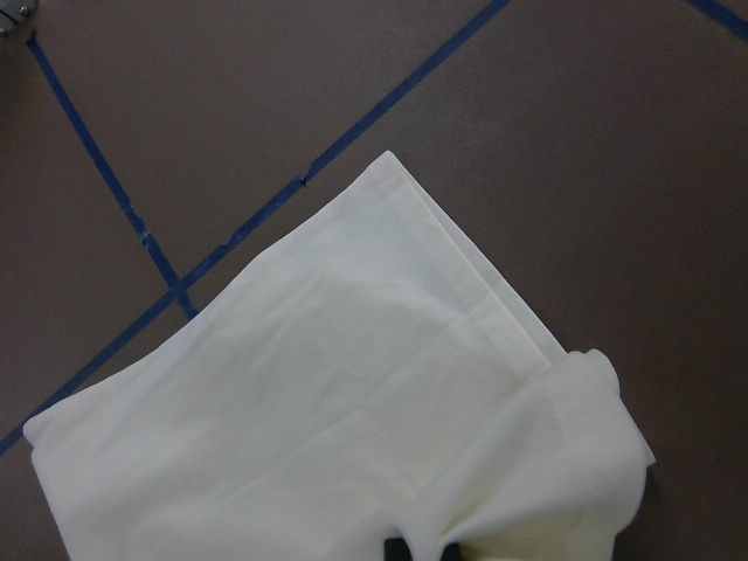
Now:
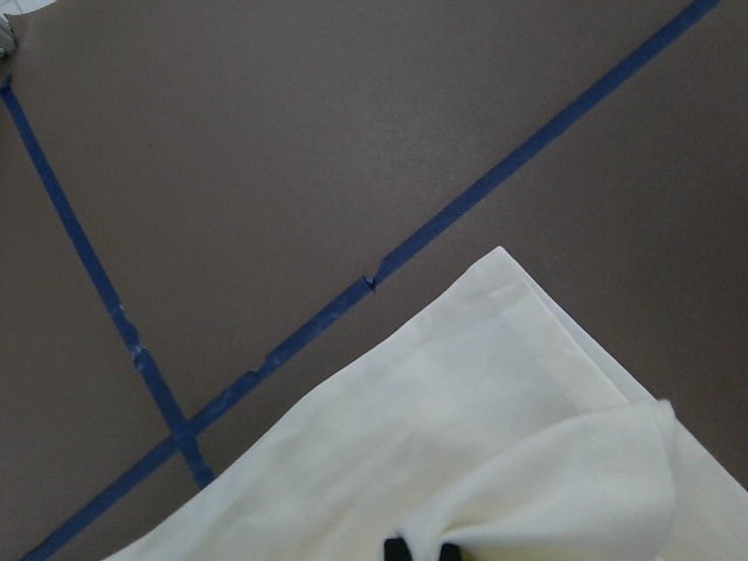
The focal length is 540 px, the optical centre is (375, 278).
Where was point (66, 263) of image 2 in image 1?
[89, 176]
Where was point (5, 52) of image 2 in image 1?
[27, 9]
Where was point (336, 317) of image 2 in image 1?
[278, 205]
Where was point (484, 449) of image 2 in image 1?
[368, 284]
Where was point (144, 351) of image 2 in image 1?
[149, 235]
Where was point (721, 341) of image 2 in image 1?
[524, 209]
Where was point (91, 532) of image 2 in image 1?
[120, 352]
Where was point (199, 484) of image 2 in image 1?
[189, 318]
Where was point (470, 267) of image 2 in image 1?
[368, 166]
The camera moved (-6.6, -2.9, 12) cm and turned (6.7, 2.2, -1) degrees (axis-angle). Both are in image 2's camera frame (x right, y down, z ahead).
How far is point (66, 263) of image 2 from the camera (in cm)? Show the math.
Same point in image 1: (89, 176)
Lens distortion: small
Corrected for the turn = (89, 176) rotated by (-6.7, -2.2, 1) degrees = (68, 234)
Disparity in y = 234 − 263 = -29 px
Pixels from centre = 234 − 278 = -44 px
Depth = (focal length × move down − pixels from centre × move ahead) / disparity = (540 × (-2.9) − (-44) × 12) / (-29) = (-1566 − (-528)) / (-29) = -1038 / (-29) = 35.8 cm
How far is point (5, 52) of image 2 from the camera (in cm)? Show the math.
Same point in image 1: (27, 9)
Lens distortion: small
Corrected for the turn = (27, 9) rotated by (-6.7, -2.2, 1) degrees = (20, 72)
Disparity in y = 72 − 52 = 20 px
Pixels from centre = 72 − 278 = -206 px
Depth = (focal length × move down − pixels from centre × move ahead) / disparity = (540 × (-2.9) − (-206) × 12) / 20 = (-1566 − (-2472)) / 20 = 906 / 20 = 45.3 cm
